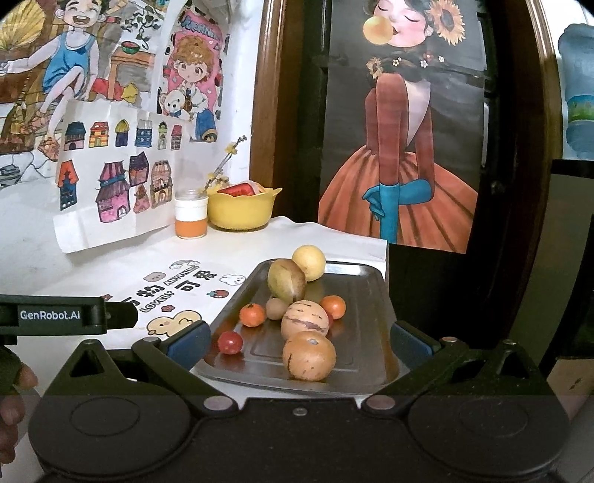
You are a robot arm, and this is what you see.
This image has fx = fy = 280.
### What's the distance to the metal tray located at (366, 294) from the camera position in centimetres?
Depth: 40.1 cm.

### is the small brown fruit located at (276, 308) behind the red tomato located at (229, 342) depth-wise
yes

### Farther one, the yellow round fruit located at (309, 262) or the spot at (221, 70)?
It would be the spot at (221, 70).

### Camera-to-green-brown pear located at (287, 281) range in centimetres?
I'd say 35.2 cm.

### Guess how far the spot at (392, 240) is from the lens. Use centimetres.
Estimated at 99.7 cm.

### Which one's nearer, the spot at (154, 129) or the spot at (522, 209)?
The spot at (154, 129).

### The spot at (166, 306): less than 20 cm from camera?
no

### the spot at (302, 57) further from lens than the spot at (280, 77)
yes

